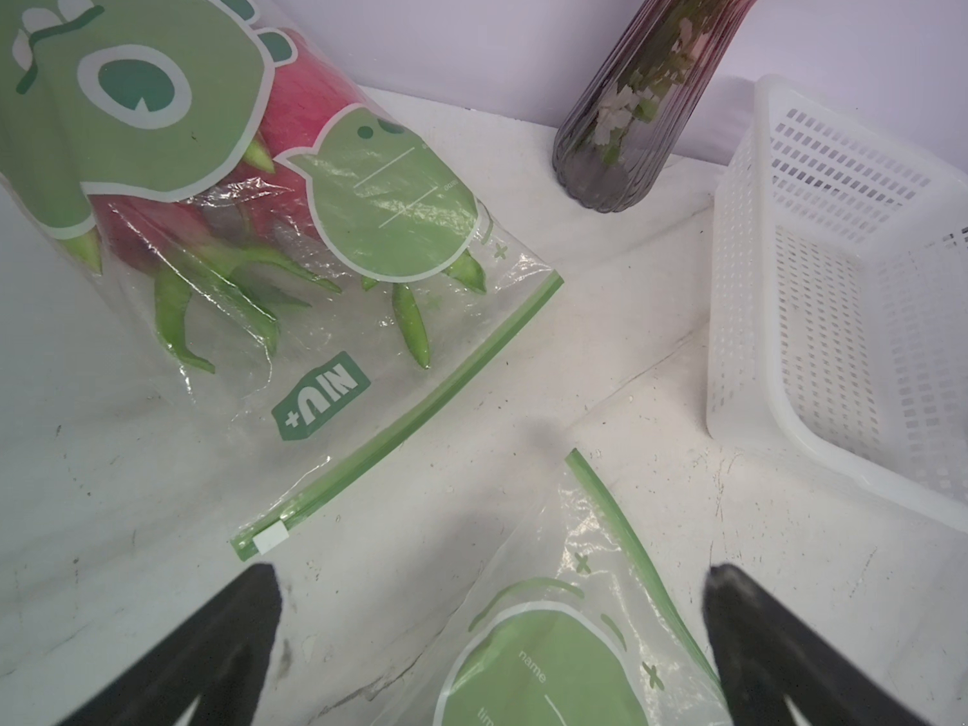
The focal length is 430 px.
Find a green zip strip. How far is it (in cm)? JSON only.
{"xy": [312, 498], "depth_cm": 22.3}
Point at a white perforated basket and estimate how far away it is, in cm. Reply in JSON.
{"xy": [878, 332], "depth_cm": 45.4}
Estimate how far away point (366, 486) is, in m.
0.270
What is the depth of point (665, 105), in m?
0.338
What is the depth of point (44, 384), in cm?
24.6
